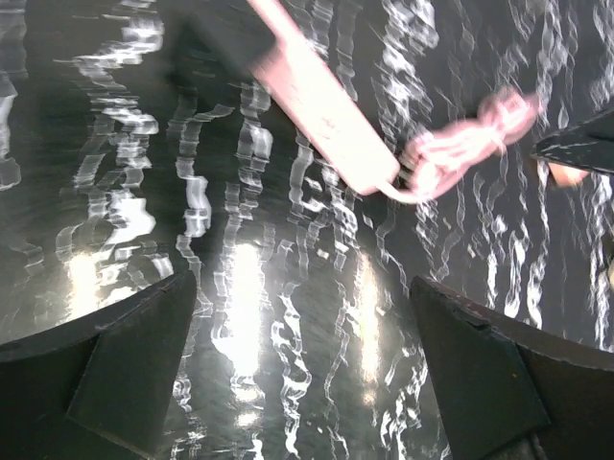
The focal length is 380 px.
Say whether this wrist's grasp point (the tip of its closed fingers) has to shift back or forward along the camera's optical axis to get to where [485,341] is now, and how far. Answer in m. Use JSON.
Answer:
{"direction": "back", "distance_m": 0.062}

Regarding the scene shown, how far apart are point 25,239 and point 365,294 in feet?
0.978

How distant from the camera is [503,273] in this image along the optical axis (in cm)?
45.7

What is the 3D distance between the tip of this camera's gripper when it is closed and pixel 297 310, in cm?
21.8

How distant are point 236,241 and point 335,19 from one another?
0.239 meters

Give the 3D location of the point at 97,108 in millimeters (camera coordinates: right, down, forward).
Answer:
(-167, -99, 294)

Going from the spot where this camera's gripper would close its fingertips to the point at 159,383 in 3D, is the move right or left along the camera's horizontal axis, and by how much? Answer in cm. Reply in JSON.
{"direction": "left", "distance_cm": 4.4}

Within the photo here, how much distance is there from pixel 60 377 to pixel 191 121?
28.5 centimetres

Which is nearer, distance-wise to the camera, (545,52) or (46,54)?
(46,54)

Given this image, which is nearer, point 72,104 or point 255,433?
point 72,104

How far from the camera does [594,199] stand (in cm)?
51.6

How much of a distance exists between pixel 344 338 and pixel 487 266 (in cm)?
20.3

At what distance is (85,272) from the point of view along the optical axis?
29.4cm

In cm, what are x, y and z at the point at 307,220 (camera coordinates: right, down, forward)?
(-0.1, -1.2, 36.1)

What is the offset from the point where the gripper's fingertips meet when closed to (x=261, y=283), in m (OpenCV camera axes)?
(-0.041, 0.027, 0.197)

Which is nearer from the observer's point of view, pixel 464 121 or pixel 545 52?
pixel 464 121

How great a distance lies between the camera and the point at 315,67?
0.312m

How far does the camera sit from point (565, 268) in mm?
498

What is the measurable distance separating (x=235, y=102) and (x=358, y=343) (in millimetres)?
264

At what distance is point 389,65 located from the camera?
39.0 centimetres

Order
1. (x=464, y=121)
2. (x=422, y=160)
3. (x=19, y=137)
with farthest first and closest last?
(x=464, y=121) > (x=422, y=160) > (x=19, y=137)

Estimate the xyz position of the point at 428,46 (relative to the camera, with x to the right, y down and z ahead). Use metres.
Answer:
(0.132, -0.206, 0.407)

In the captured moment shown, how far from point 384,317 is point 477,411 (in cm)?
31.0

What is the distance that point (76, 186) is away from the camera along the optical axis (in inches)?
11.41

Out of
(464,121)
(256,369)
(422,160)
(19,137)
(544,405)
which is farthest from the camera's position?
(464,121)

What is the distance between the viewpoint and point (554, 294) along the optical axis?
49.2 cm

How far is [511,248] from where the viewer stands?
1.513ft
